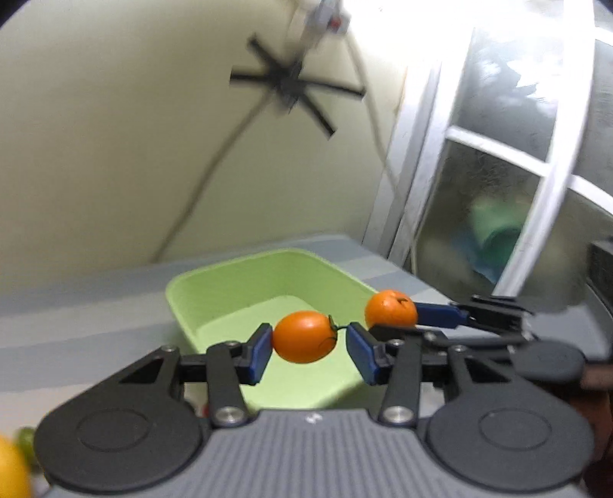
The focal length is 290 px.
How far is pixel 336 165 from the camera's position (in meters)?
0.490

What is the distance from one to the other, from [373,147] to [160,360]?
535 mm

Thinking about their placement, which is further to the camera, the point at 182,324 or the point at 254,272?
the point at 254,272

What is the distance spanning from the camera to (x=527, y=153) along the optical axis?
364 mm

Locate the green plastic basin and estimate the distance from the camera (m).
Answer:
[230,284], 0.293 m

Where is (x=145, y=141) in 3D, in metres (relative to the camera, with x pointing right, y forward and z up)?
(-0.204, 0.284, 0.147)

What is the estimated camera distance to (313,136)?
429 millimetres

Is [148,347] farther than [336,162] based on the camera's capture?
No

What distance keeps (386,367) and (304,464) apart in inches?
2.34

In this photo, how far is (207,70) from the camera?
281 millimetres

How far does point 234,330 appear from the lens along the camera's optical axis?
0.278 metres

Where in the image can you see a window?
(498, 192)

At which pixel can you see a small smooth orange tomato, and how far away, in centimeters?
(305, 336), 13.2 centimeters

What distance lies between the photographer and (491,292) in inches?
18.87

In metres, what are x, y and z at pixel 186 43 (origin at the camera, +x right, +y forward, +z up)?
(-0.152, 0.244, 0.263)

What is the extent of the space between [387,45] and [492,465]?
583 millimetres

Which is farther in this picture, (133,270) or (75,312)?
(133,270)

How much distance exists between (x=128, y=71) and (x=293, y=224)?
0.364 meters

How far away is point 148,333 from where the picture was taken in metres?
0.247

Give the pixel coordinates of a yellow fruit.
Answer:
(12, 469)

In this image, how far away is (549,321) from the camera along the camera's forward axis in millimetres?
148
